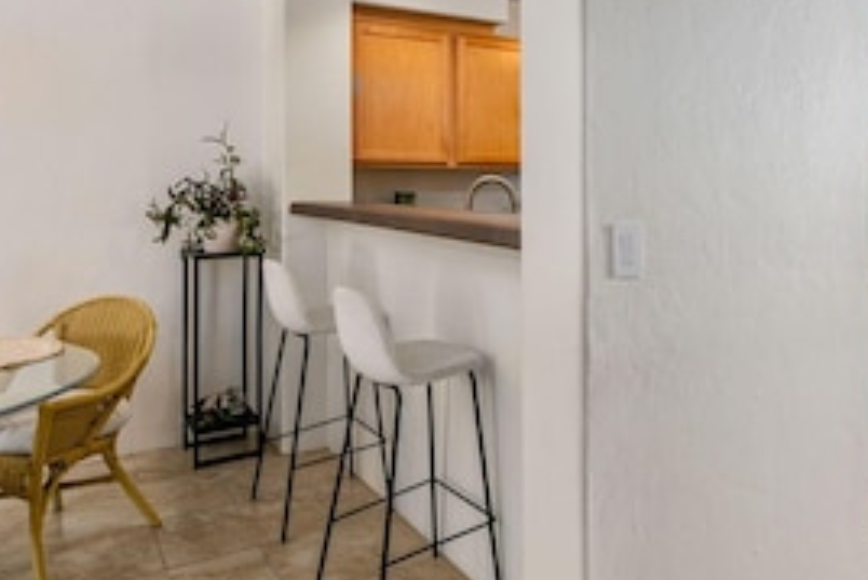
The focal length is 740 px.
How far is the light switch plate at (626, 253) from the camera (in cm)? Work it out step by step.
Endpoints: (626, 219), (626, 280)
Actual span ≈ 13.5 cm
Apparent span = 280 − 219 = 61 px
Depth = focal length × actual span ÷ apparent span = 740 × 13.5 ÷ 61 = 163.8 cm
